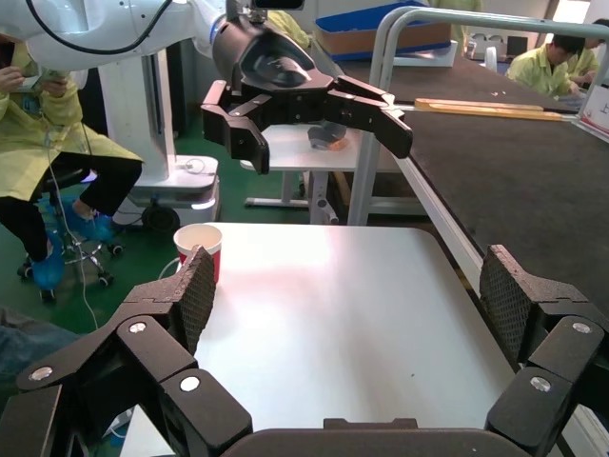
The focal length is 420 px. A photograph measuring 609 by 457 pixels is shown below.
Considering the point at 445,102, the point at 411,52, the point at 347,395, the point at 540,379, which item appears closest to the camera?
the point at 540,379

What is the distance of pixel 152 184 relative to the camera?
218.9 centimetres

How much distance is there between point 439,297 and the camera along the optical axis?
0.826 meters

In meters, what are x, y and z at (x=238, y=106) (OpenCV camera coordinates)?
(-0.047, -0.088, 0.301)

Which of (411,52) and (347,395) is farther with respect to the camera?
(411,52)

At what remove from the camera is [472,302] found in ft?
2.682

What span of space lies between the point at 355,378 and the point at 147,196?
6.076 feet

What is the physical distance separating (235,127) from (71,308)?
71.15 inches

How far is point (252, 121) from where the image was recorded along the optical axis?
0.946 ft

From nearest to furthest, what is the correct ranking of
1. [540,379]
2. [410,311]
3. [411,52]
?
[540,379] < [410,311] < [411,52]

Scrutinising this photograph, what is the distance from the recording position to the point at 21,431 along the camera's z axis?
7.3 cm

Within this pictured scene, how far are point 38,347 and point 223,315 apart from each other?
88.5cm

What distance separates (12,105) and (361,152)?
4.193 ft

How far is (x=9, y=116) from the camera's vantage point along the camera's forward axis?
1.533 meters

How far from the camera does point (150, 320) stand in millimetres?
104

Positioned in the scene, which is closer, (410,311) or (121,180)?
(410,311)

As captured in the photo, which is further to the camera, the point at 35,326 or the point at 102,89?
the point at 102,89

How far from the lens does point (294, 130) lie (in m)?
1.635

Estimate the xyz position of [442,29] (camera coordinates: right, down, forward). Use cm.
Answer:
(47.4, -68.6, 141.1)

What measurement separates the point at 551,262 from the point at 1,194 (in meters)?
1.657

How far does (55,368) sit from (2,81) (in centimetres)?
172.9

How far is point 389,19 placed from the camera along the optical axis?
2.973 ft

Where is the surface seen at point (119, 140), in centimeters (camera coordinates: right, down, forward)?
(-92.7, -44.2, 211.5)
